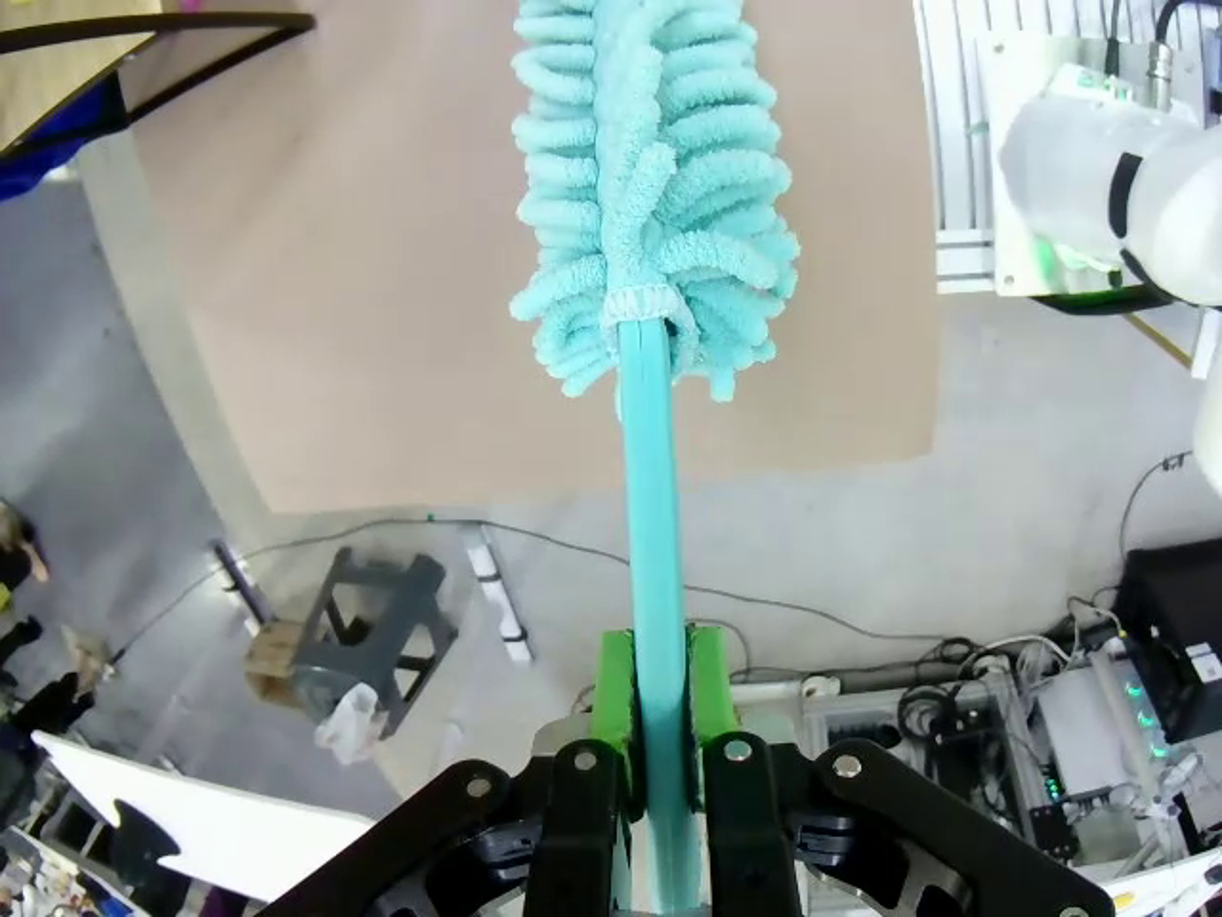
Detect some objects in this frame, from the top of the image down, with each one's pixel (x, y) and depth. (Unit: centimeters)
1. gray plastic step stool: [333, 656]; 158.4 cm
2. cardboard box: [268, 663]; 195.0 cm
3. white plastic bag: [352, 732]; 148.3 cm

